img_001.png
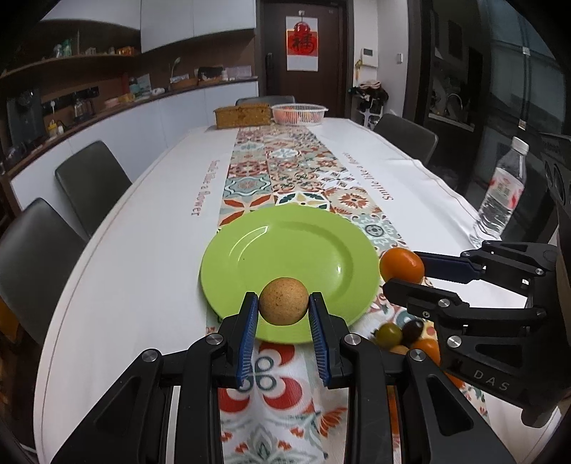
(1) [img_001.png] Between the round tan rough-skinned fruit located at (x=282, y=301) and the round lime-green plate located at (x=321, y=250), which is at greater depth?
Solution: round lime-green plate
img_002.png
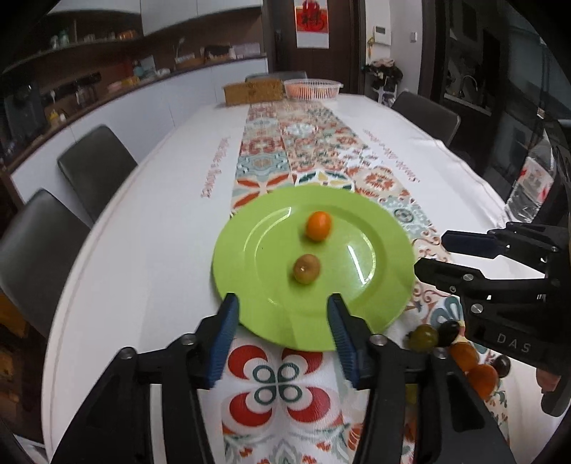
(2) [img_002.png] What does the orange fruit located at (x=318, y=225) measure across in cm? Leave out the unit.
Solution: 2.9
